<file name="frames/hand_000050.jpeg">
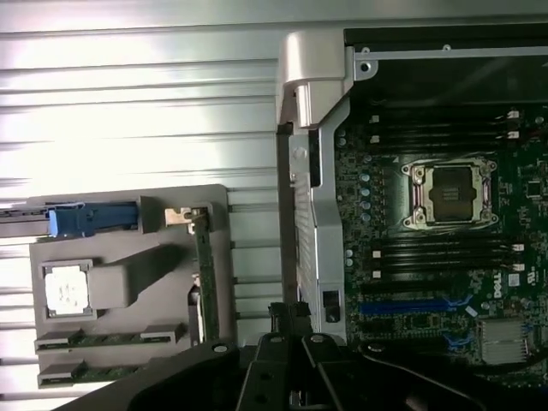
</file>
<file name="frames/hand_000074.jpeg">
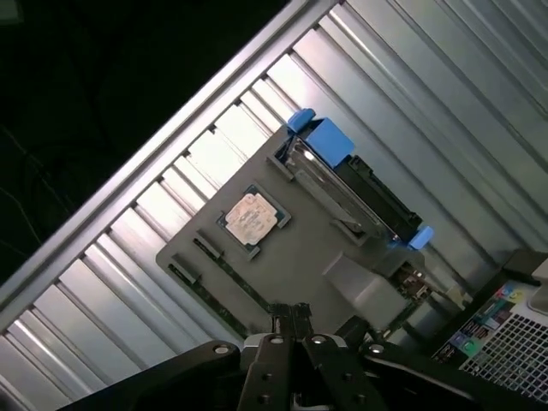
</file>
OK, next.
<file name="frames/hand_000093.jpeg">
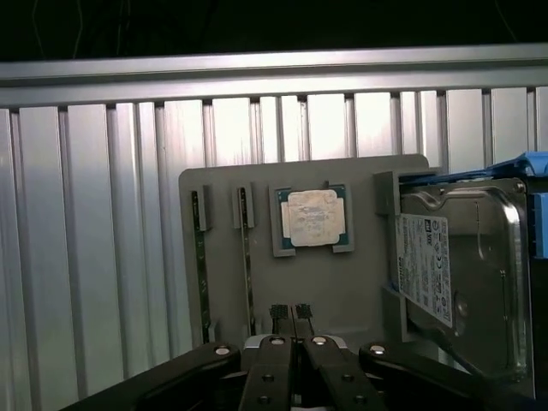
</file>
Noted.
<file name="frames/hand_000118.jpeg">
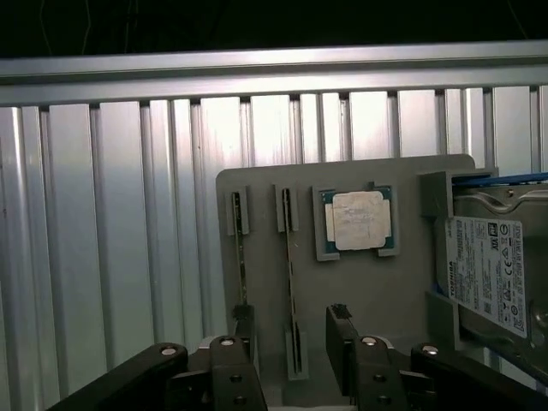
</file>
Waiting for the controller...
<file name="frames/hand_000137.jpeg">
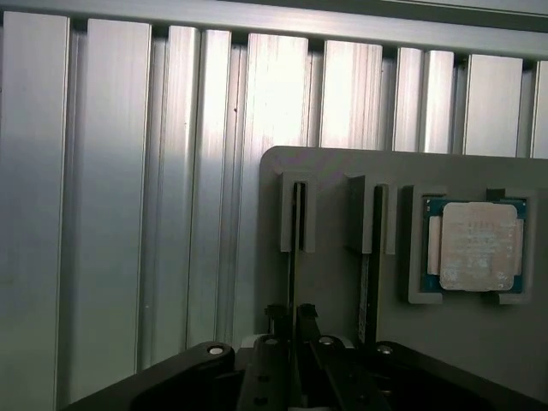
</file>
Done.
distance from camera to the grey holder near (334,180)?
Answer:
170 mm
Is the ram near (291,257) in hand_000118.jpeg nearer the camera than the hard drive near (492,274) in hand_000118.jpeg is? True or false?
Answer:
false
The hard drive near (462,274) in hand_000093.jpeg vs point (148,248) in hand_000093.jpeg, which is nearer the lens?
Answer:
the hard drive near (462,274) in hand_000093.jpeg
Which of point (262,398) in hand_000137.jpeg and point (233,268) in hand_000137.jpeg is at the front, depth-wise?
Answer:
point (262,398) in hand_000137.jpeg
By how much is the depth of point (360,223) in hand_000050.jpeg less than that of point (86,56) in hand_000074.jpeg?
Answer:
790 mm
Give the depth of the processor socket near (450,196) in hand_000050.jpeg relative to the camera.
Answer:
354 mm
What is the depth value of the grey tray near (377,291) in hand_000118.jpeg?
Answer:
266 mm
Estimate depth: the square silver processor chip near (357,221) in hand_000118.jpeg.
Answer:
252 mm
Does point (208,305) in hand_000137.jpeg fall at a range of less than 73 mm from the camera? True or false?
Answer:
false
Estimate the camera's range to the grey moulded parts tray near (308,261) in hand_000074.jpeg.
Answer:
361 mm
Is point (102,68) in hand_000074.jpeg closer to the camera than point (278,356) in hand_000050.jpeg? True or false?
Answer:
false
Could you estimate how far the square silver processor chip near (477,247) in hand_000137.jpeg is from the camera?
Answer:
161 mm
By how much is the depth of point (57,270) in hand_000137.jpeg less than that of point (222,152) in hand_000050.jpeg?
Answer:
202 mm
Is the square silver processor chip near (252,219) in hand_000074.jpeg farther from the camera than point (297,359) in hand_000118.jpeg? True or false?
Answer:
true
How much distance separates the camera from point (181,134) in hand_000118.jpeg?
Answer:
268 mm
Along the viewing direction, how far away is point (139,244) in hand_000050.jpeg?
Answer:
361 mm
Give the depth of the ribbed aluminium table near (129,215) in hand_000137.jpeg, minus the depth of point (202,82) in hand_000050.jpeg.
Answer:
-199 mm
